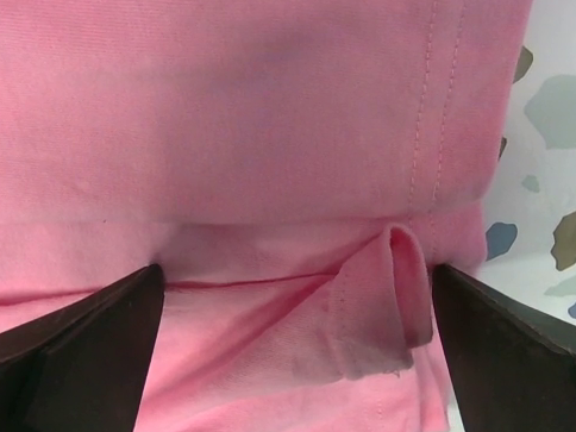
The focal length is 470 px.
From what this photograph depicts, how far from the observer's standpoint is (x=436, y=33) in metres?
0.107

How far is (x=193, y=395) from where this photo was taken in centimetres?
16.6

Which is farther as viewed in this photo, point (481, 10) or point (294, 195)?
point (294, 195)

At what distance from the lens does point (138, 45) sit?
0.110 m

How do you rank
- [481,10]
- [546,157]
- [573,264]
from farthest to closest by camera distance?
1. [573,264]
2. [546,157]
3. [481,10]

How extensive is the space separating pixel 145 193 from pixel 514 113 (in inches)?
3.99

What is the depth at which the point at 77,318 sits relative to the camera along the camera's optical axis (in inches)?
3.85

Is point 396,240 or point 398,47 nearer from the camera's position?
point 398,47

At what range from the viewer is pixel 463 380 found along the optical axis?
0.393 feet

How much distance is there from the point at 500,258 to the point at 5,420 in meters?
0.136

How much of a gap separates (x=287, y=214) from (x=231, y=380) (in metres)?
0.062

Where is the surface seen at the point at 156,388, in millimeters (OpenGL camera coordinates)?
(-50, -65, -177)

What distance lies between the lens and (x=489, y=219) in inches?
5.49

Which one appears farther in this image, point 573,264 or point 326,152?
point 573,264

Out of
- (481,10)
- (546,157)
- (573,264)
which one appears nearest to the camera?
(481,10)

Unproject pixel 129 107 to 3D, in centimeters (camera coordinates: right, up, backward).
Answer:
(-4.0, 2.7, -11.9)

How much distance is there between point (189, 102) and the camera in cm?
11.8

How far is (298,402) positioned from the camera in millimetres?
174

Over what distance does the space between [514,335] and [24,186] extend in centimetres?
12.8

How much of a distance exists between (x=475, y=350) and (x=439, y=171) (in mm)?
47

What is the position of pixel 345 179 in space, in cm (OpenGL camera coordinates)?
(1.6, 1.0, -12.6)

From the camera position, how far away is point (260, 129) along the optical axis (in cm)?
12.1

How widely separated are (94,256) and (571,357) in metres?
0.128
